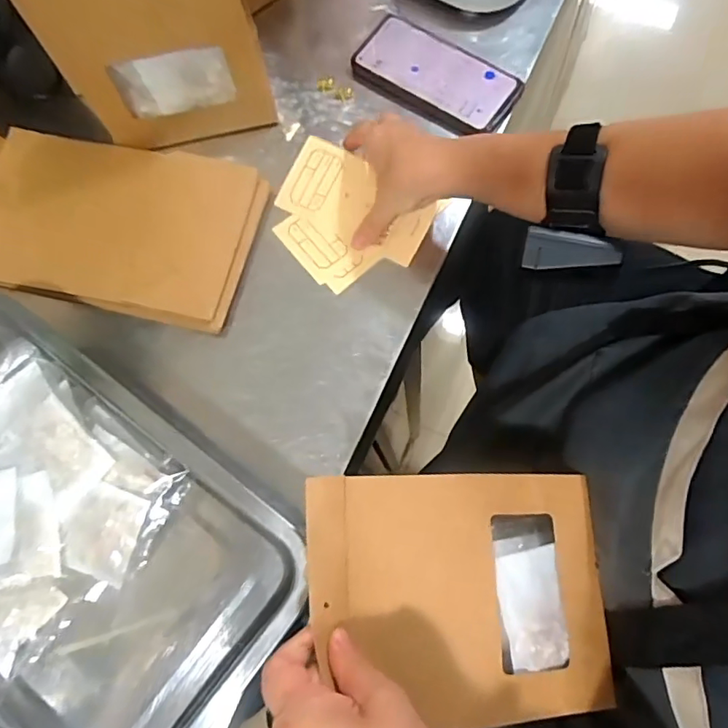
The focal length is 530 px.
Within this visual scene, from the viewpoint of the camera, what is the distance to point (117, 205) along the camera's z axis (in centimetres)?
50.9

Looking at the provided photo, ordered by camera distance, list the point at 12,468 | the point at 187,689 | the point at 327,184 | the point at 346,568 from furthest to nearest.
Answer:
the point at 327,184 > the point at 12,468 > the point at 187,689 > the point at 346,568

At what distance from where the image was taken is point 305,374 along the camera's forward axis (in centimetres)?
46.3

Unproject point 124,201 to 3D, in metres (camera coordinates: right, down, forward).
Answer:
(-0.210, -0.143, 0.510)

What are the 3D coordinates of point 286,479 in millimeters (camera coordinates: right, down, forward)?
(-62, 97, 444)

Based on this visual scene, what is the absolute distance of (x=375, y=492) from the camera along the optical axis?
0.330 meters

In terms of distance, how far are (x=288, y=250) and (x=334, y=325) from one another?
85 mm

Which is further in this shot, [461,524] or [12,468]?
[12,468]

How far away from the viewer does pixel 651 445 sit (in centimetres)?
31.1

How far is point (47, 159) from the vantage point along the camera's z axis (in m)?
0.527

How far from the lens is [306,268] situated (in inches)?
19.29

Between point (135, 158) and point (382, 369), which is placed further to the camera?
point (135, 158)

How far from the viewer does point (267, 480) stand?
0.457 metres

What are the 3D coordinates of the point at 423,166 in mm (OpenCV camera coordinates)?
(47, -148, 409)

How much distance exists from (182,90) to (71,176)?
0.126 m

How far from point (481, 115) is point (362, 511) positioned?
0.397 m

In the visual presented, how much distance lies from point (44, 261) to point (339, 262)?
0.832 ft

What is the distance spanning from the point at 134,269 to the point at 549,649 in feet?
1.455

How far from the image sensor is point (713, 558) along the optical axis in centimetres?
24.6

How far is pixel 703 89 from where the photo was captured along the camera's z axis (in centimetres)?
169.7

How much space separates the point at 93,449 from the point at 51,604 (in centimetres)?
11.9

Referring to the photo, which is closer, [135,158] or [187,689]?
[187,689]

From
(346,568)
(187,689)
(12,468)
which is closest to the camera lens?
(346,568)
